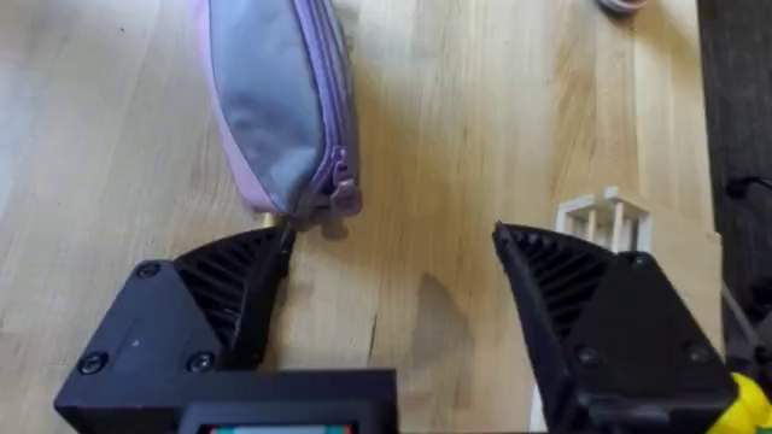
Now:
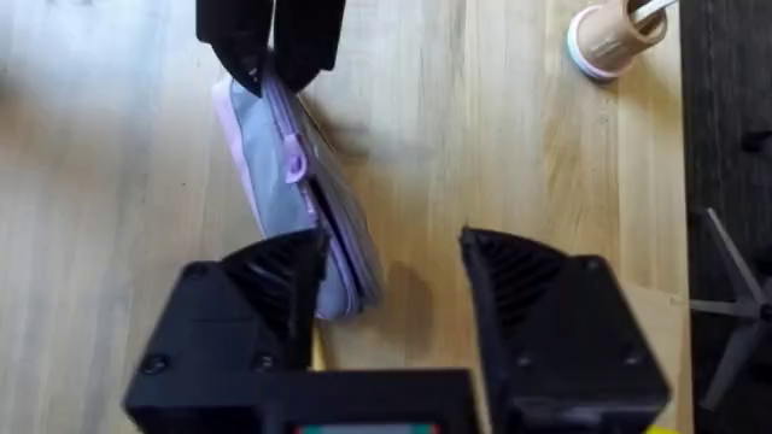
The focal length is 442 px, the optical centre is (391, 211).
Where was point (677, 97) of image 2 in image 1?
[695, 47]
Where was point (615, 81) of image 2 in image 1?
[632, 17]
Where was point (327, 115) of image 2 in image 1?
out of view
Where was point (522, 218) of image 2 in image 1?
[530, 140]
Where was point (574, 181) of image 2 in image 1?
[588, 110]
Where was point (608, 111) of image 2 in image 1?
[624, 46]
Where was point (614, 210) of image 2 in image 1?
[632, 148]
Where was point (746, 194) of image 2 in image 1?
[738, 236]
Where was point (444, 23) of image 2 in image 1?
out of view
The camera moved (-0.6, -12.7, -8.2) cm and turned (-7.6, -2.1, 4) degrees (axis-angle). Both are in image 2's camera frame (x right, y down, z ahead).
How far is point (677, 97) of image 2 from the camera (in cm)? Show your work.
Match in image 1: (695, 47)
Lens distortion: small
Corrected for the turn = (695, 47) rotated by (7.6, 2.1, -4) degrees = (725, -53)
Shift in y = -53 - 97 = -150 px
Pixels from centre = -53 - 211 = -264 px
Depth = (focal length * move down - pixels from centre * move ahead) / shift = (442 * (-12.7) - (-264) * (-8.2)) / (-150) = (-5613.4 - 2164.8) / (-150) = -7778.2 / (-150) = 51.9 cm
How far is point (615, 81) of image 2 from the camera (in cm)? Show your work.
Match in image 1: (632, 17)
Lens distortion: small
Corrected for the turn = (632, 17) rotated by (7.6, 2.1, -4) degrees = (655, -82)
Shift in y = -82 - 81 = -163 px
Pixels from centre = -82 - 211 = -293 px
Depth = (focal length * move down - pixels from centre * move ahead) / shift = (442 * (-12.7) - (-293) * (-8.2)) / (-163) = (-5613.4 - 2402.6) / (-163) = -8016 / (-163) = 49.2 cm
